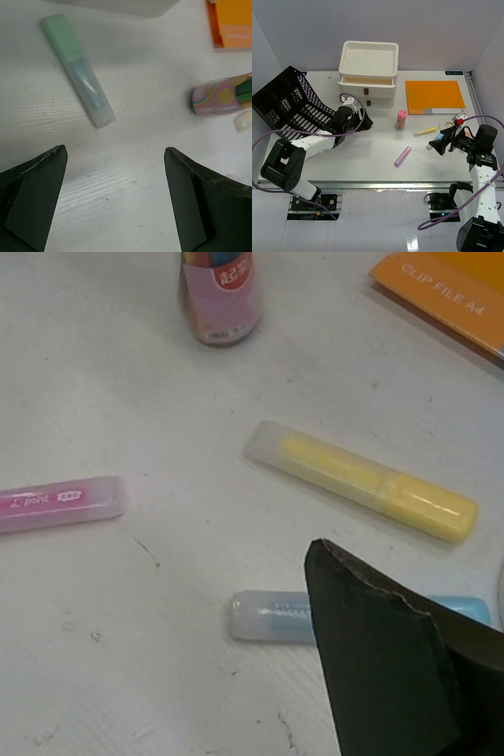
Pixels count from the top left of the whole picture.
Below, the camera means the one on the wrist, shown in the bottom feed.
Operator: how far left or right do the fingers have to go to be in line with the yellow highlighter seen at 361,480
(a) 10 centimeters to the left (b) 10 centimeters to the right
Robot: (b)
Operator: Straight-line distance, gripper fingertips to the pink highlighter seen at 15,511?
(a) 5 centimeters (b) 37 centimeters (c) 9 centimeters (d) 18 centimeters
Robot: (d)
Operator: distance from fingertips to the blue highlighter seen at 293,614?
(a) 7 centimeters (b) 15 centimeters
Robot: (b)
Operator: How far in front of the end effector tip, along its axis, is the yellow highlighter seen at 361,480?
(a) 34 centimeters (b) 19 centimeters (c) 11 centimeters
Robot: (c)
